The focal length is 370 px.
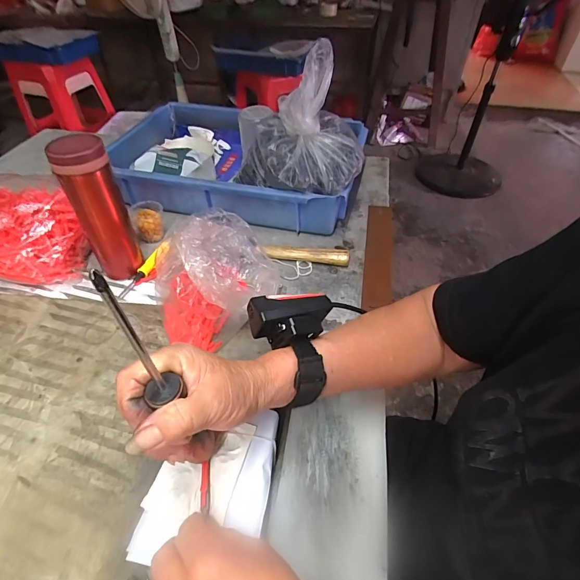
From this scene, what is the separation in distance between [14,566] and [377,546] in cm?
29.1

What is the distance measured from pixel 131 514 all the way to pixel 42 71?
84.61 inches

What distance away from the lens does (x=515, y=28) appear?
140.4 cm

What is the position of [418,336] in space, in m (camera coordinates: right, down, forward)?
(0.112, 0.040, 0.318)

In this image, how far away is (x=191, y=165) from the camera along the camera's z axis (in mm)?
622

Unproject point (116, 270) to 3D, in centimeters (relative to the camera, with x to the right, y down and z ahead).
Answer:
(-24.4, -2.7, 51.5)

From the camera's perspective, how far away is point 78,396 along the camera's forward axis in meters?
0.40

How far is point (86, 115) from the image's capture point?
2.10m

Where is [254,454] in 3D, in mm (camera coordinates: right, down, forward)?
(-29, 138, 306)

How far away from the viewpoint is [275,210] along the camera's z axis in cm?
56.2

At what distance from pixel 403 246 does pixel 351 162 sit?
1088 millimetres

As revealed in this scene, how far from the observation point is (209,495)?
28.4cm

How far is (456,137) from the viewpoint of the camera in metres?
2.06

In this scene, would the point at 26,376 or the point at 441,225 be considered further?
the point at 441,225

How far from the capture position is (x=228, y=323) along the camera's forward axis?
45.0cm

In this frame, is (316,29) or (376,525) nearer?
(376,525)

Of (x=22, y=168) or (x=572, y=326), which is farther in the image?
(x=22, y=168)

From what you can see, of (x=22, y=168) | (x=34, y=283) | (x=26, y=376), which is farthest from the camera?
(x=22, y=168)

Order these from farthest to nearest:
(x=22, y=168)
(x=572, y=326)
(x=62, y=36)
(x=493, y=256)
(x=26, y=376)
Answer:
(x=62, y=36) → (x=493, y=256) → (x=22, y=168) → (x=26, y=376) → (x=572, y=326)

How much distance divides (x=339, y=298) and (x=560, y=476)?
0.32 meters

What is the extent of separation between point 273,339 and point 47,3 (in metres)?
2.73

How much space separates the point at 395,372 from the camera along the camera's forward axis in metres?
0.32

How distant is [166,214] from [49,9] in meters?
2.29
